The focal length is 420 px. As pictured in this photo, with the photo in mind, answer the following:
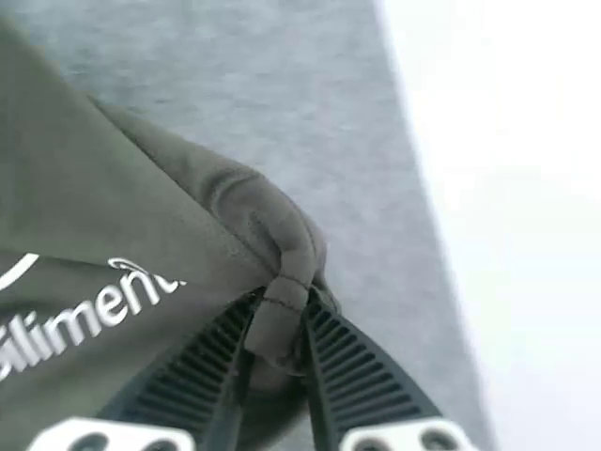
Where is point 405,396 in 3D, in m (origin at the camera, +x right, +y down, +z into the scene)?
(0.020, 0.035, 0.088)

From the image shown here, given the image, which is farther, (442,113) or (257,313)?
(442,113)

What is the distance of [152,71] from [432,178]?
9.54 inches

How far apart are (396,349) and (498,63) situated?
23.3cm

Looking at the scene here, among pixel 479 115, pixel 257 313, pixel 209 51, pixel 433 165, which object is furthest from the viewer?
pixel 433 165

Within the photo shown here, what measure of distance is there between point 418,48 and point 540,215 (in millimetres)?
164

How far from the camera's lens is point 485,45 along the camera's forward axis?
0.309 m

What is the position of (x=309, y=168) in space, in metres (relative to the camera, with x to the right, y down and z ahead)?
(0.000, -0.042, 0.309)

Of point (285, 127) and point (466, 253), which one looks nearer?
point (285, 127)

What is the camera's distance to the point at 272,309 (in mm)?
121

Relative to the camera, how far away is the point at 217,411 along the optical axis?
85 millimetres

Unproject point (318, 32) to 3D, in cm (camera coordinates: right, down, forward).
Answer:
(0.7, -14.3, 31.5)

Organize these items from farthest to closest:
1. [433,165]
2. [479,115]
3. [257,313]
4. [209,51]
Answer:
[433,165]
[479,115]
[209,51]
[257,313]

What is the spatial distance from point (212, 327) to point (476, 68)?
296 millimetres

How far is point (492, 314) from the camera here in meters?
0.381

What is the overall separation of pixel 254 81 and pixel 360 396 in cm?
24.4

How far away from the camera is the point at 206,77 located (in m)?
0.269

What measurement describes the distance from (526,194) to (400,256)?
10.7cm

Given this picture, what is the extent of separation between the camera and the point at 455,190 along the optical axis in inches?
14.35

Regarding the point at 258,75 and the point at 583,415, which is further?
the point at 583,415

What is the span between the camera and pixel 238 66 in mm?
281

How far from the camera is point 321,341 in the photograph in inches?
4.19

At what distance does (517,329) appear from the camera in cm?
36.7
